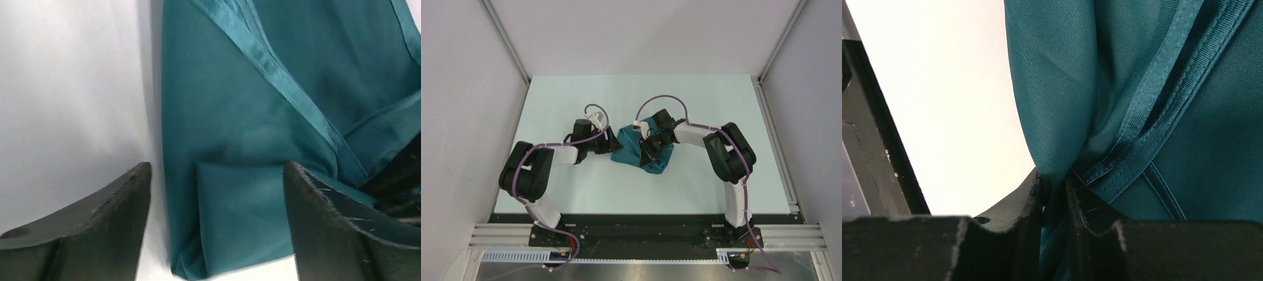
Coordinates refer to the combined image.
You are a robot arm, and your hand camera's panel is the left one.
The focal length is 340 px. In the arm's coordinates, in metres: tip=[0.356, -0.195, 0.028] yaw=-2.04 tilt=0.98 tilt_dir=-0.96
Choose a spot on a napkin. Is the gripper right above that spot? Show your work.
Napkin: at (303, 31)
Going straight down, the gripper lands at: (190, 164)
Gap right in the image ~ 0.083 m
Gap up in the image ~ 0.075 m
Image right, in the arm's axes = (cos(yaw), sin(yaw)) = (cos(-2.04), sin(-2.04)) = (-0.452, -0.892)
Image up, in the arm's axes = (-sin(yaw), cos(yaw)) = (0.892, -0.452)
Move = gap right * image right + gap up * image up = 0.083 * (-0.452, -0.892) + 0.075 * (0.892, -0.452) = (0.029, -0.108) m
New position = tip + move = (0.356, -0.195) + (0.029, -0.108) = (0.385, -0.303) m
Length of the move = sqrt(0.029**2 + (-0.108)**2) = 0.112 m
Lined up (within 0.02 m)? 0.112 >= 0.02, so no
